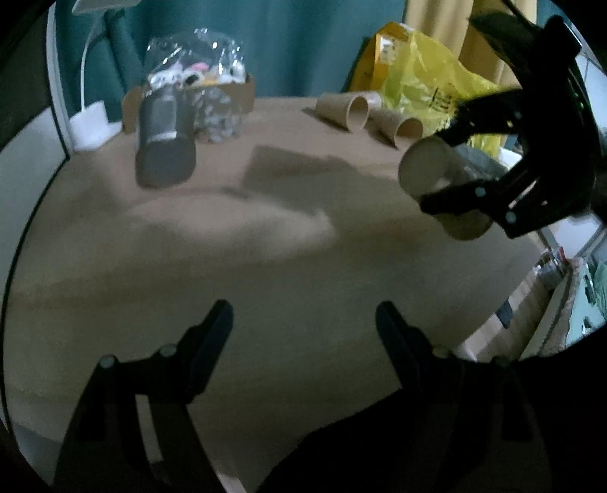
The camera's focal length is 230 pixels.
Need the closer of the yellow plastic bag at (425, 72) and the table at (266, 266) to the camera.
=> table
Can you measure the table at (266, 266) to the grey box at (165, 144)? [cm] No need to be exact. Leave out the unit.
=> 16
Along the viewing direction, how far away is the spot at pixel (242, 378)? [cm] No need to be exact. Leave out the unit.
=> 13
